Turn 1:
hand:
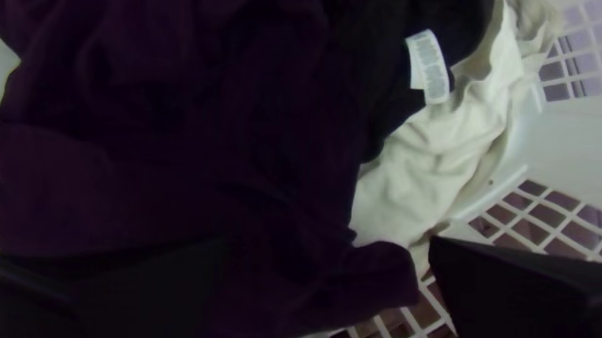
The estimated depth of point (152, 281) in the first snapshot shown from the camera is 7 cm.
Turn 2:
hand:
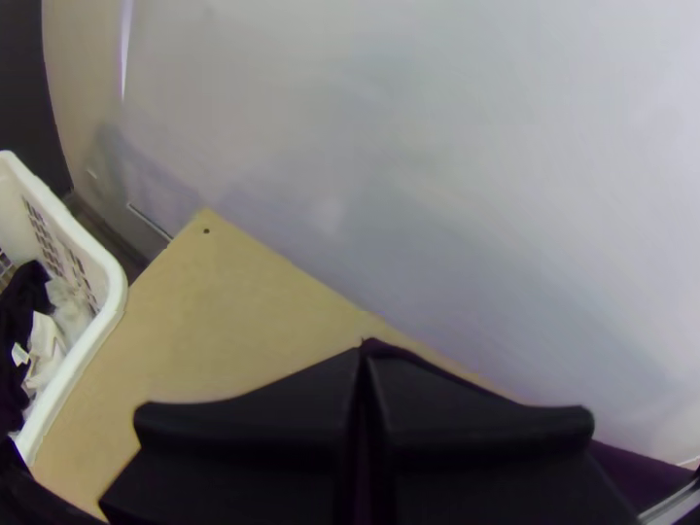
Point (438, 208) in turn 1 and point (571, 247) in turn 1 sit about 10 cm from each other.
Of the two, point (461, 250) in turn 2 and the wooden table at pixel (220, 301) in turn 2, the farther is point (461, 250) in turn 2.
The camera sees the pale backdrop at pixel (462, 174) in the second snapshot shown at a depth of 35 cm.
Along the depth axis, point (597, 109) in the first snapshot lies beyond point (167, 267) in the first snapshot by 11 cm.
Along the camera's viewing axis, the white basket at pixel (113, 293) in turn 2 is 28 cm out.
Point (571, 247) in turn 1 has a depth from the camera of 16 cm.
